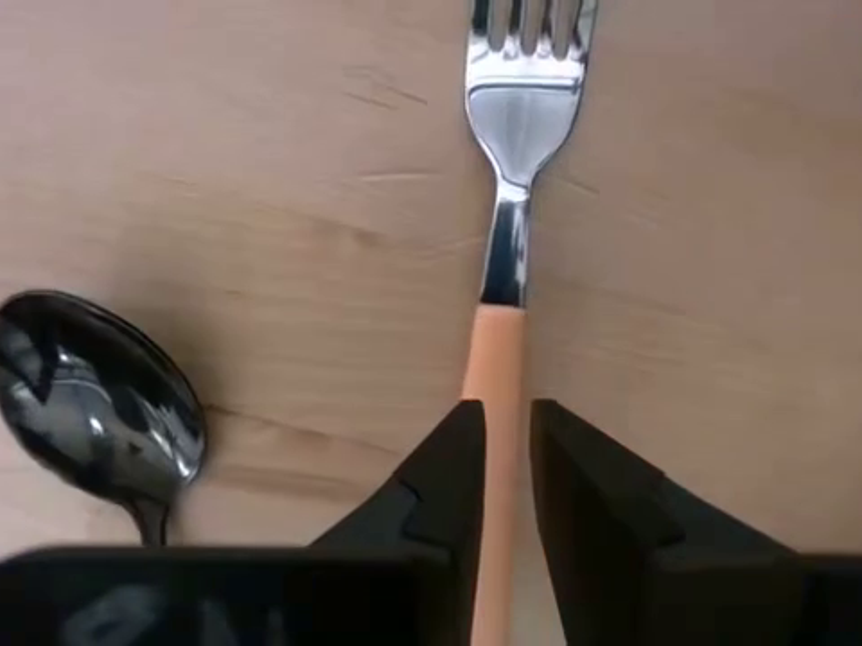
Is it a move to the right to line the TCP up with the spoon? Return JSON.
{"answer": false}

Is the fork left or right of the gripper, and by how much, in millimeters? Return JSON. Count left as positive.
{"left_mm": -2}

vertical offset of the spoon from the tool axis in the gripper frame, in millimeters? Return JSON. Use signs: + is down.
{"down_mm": -4}

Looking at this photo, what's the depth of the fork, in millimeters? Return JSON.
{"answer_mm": 110}

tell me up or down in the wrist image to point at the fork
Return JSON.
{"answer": "up"}

